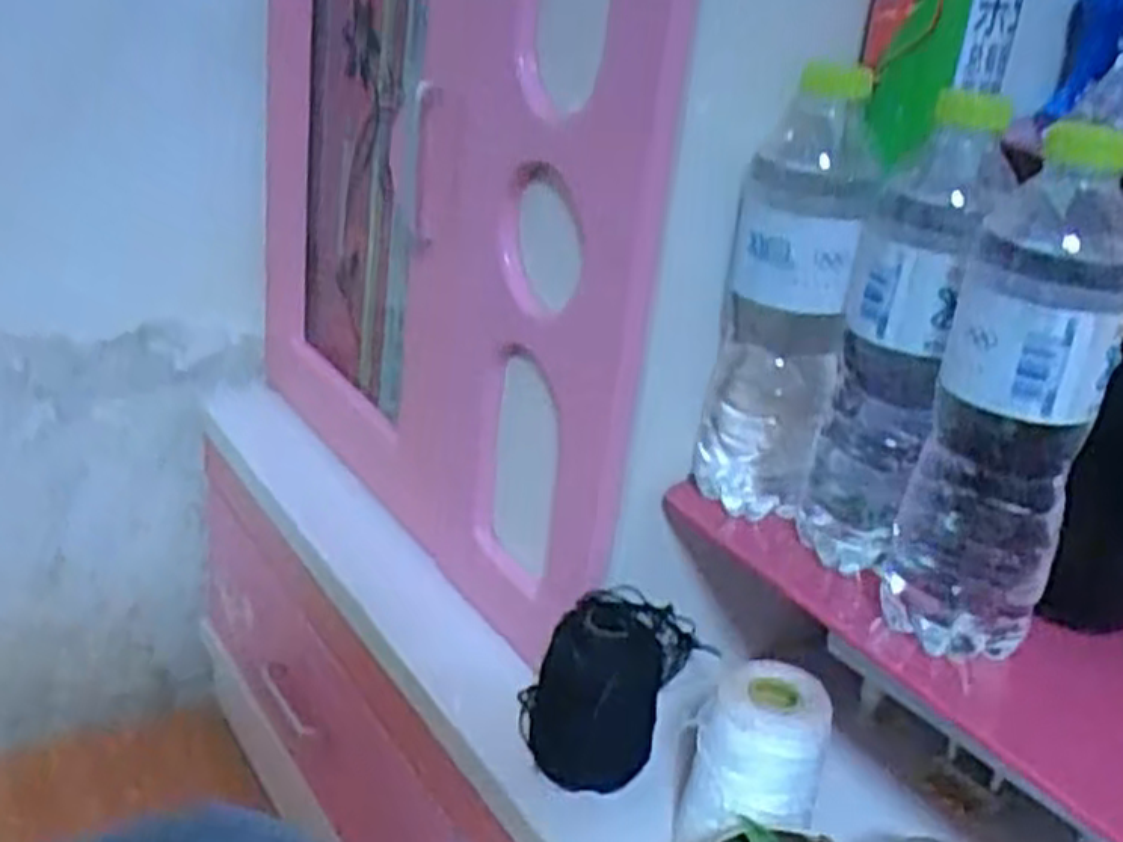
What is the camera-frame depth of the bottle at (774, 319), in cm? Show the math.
Edge pixels: (838, 63), (736, 517)
Physical size parallel to the image plane ≈ 22.6 cm
Apparent size = √((838 − 736)² + (517 − 63)²) = 465 px
Focal length ≈ 1110 px
Distance from the camera = focal length × physical size / apparent size = 1110 × 22.6 / 465 = 53.9 cm
